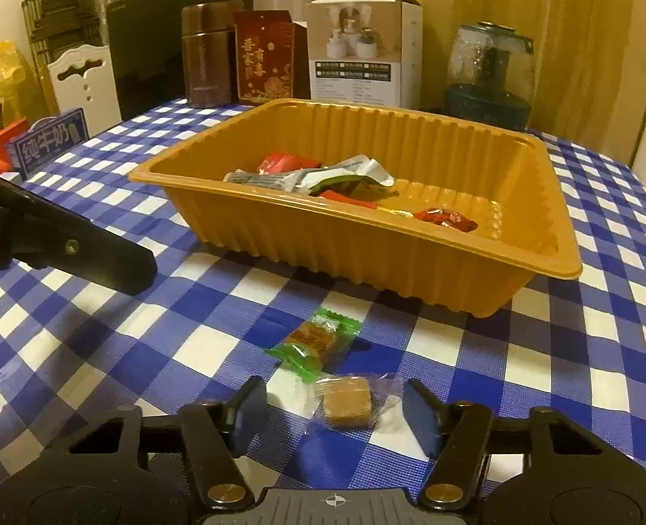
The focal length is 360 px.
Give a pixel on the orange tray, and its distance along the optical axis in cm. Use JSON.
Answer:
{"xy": [386, 262], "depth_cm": 19.6}

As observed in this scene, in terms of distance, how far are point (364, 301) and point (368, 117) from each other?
203 mm

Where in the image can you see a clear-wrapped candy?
[346, 403]

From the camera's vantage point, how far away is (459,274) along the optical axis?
17.9 centimetres

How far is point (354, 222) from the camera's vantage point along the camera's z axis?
180 mm

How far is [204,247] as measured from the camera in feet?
0.866

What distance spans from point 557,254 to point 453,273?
0.180 feet

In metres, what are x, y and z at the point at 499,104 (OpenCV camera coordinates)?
(0.226, -0.212, 0.414)

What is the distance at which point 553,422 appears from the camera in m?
0.071

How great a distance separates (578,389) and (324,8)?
0.503 meters

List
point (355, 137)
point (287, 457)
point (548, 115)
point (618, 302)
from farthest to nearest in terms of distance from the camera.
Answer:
point (548, 115)
point (355, 137)
point (618, 302)
point (287, 457)

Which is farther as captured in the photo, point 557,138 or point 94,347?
point 557,138

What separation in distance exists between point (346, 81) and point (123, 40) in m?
0.755

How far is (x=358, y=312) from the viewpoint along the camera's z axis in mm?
208

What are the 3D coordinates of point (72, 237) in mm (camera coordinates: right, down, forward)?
(-80, -10, 98)

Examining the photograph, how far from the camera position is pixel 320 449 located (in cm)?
14.2

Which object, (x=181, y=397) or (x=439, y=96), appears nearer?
(x=181, y=397)

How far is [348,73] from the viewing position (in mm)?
460

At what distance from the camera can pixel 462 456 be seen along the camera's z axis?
0.064m

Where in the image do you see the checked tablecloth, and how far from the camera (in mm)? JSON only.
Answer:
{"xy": [584, 351], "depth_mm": 176}
